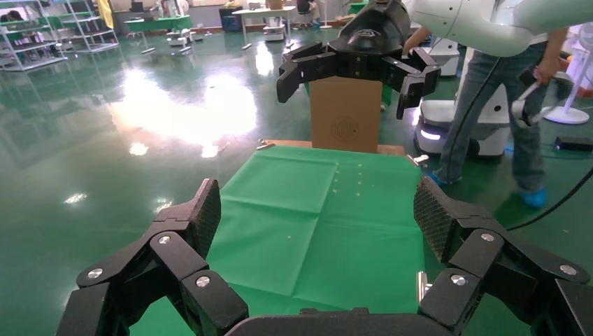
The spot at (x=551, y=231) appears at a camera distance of 159.6 cm.
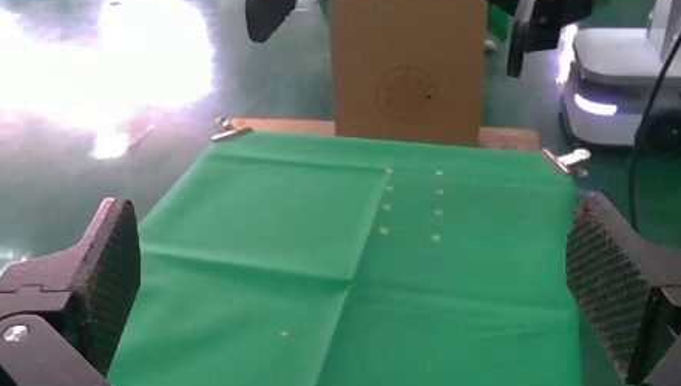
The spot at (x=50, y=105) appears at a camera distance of 280.6 cm.
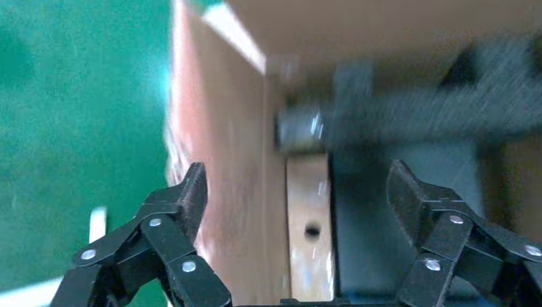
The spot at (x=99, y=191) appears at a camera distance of 43.6 cm.
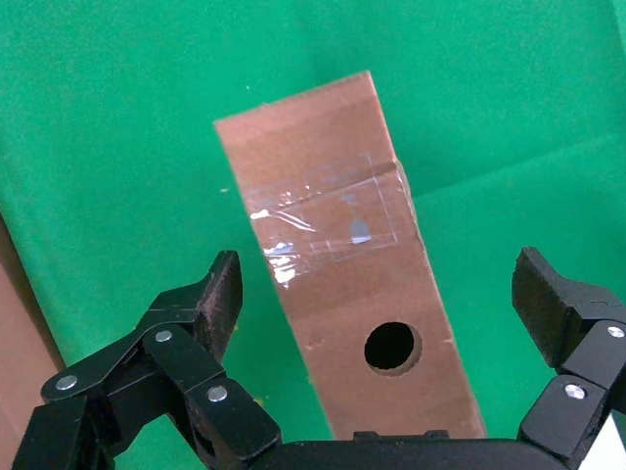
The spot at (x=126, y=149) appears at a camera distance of 36.8 cm.
